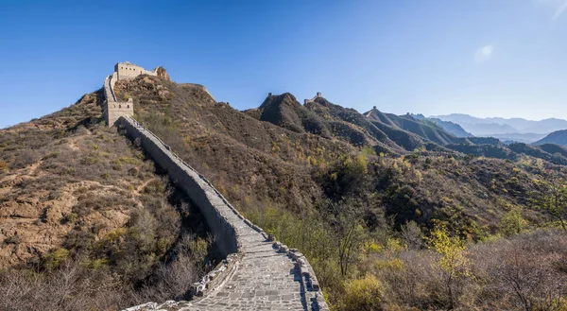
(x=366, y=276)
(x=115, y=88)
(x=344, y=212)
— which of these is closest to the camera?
(x=366, y=276)

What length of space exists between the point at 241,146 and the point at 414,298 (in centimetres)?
2833

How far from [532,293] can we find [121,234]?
16220 mm

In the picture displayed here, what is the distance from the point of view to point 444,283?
864 centimetres

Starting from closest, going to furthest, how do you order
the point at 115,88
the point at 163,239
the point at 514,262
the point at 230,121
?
1. the point at 514,262
2. the point at 163,239
3. the point at 115,88
4. the point at 230,121

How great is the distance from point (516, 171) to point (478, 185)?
851 centimetres

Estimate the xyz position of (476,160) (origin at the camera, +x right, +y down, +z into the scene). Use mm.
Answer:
(36363, 889, 47000)

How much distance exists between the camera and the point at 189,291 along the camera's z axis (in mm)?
7125

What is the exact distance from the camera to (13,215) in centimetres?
1194

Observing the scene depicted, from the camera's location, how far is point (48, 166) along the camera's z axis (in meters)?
15.8

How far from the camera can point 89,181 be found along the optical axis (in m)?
15.5

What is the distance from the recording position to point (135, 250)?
1251 cm

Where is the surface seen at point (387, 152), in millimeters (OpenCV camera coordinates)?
(29917, -812, 71562)

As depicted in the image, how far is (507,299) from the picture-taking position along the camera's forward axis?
7086mm

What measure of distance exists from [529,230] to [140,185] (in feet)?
102

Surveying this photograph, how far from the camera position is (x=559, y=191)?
59.0 ft

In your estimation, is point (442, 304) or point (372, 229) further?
point (372, 229)

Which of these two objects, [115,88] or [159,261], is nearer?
[159,261]

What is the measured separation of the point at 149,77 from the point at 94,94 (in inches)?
380

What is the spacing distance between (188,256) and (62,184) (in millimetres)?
9120

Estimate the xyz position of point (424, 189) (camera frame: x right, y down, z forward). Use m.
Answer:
(18.93, 4.56, 33.47)

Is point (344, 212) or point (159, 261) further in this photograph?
point (344, 212)

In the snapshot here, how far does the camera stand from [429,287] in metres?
9.08
